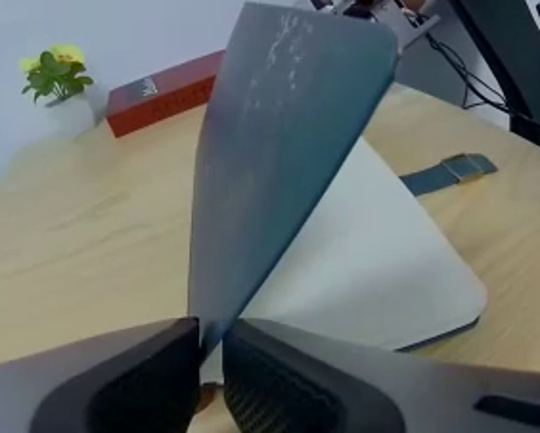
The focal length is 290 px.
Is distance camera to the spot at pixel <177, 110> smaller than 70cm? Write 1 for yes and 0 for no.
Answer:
1
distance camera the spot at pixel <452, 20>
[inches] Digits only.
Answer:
22.2
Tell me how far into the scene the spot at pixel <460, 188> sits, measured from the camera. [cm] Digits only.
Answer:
19.9
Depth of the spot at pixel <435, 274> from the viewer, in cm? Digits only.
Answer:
15.3
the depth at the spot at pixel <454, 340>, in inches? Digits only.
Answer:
5.2
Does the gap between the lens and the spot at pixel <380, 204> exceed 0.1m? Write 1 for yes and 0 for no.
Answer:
1
